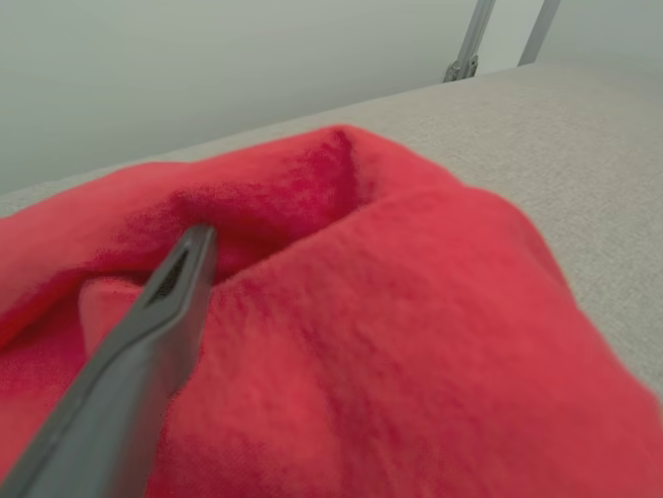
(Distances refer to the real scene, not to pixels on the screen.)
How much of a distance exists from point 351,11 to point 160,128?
1.208ft

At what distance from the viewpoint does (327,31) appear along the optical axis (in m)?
0.78

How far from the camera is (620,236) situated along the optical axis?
0.35 metres

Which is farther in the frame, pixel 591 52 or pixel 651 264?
pixel 591 52

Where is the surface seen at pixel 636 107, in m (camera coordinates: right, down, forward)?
(0.377, -0.175, 0.606)

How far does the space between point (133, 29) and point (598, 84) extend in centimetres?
62.1

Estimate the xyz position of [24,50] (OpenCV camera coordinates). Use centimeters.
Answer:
(-32.4, -21.0, 49.1)

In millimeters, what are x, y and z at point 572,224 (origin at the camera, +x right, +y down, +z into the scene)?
(169, -18, 352)

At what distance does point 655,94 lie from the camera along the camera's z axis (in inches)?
26.36

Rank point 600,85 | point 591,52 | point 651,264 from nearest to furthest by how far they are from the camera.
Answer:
1. point 651,264
2. point 600,85
3. point 591,52

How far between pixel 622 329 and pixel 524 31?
3.081 feet

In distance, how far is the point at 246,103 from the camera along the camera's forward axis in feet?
2.46

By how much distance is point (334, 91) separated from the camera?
2.868ft

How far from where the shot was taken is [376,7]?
2.692 ft

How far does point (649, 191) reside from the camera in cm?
41.4

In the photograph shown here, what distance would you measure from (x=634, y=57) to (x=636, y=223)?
67.5 centimetres

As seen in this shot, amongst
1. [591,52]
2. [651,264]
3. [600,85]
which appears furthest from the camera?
[591,52]

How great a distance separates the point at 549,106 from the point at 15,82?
59.3 centimetres

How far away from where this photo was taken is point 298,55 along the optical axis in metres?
0.76

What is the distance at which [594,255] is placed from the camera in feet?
1.08

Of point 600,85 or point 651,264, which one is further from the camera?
point 600,85

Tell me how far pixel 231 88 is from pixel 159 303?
0.68 m
